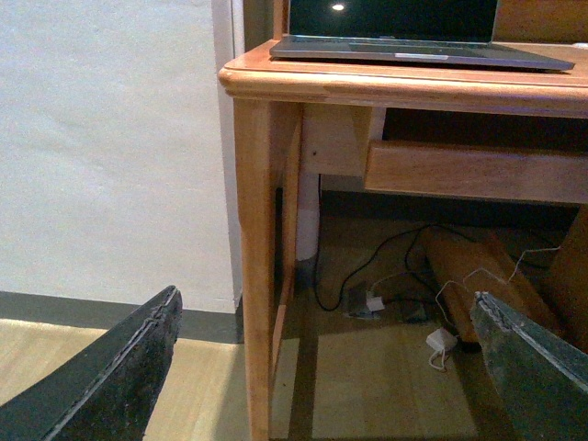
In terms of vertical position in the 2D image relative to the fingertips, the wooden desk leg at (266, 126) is further up.
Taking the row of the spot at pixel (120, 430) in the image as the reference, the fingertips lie above it.
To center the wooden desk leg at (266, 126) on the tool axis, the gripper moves 3.4 cm to the left and 2.5 cm down.
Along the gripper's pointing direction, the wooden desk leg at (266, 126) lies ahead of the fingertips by 28.0 cm.
